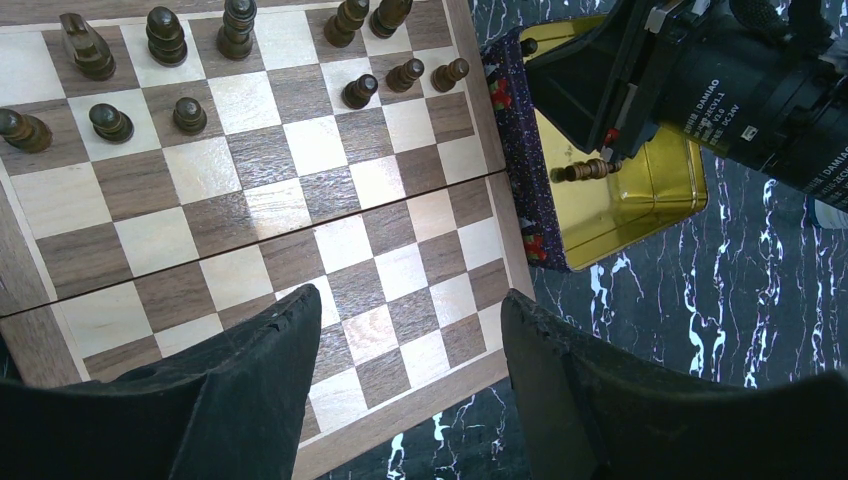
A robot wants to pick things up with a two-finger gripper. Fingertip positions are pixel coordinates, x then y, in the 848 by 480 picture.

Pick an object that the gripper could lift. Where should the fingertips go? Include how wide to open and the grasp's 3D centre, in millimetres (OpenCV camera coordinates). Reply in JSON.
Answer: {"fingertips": [[422, 75], [466, 81]], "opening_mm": 32, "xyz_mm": [18, -105, 274]}

